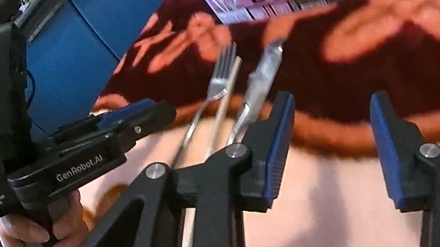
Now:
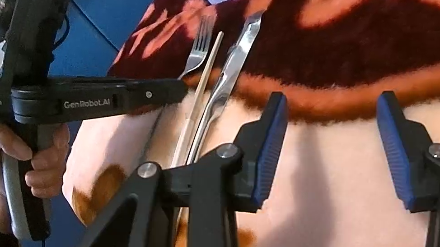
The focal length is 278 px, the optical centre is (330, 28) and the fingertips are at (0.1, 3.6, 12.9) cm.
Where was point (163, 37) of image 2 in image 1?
[172, 52]
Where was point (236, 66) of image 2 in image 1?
[260, 96]
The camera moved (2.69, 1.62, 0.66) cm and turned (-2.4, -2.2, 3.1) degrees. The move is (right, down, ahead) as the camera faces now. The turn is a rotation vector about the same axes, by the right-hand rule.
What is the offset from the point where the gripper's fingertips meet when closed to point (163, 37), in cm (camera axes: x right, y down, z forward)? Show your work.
Same point in image 1: (172, 52)
Lens distortion: too large to triangulate
Depth by eye ≈ 29.9 cm
Right of the camera ≈ -20.7 cm
Down from the camera ≈ 1.0 cm
Offset = (right, down, depth) - fingertips = (-20.7, 1.0, 29.9) - (0.1, 3.6, 12.9) = (-20.8, -2.6, 17.0) cm
Is that point where the fingertips would close? no
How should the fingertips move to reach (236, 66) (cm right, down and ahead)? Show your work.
Same point in image 1: (260, 96)
Lens distortion: small
Corrected for the turn = (260, 96) rotated by (2.4, 2.2, -3.1) degrees = (275, 87)
Disparity in x = 275 - 236 = 39 px
Pixels from centre = 275 - 330 = -55 px
Depth = (focal length × move right - pixels from centre × move ahead) / disparity = (278 × 2.69 - (-55) × 0.66) / 39 = (747.82 - (-36.3)) / 39 = 784.12 / 39 = 20.1 cm
Right of the camera ≈ -7.1 cm
Down from the camera ≈ 2.9 cm
Offset = (right, down, depth) - fingertips = (-7.1, 2.9, 20.1) - (0.1, 3.6, 12.9) = (-7.2, -0.7, 7.2) cm
Is that point where the fingertips would close? no
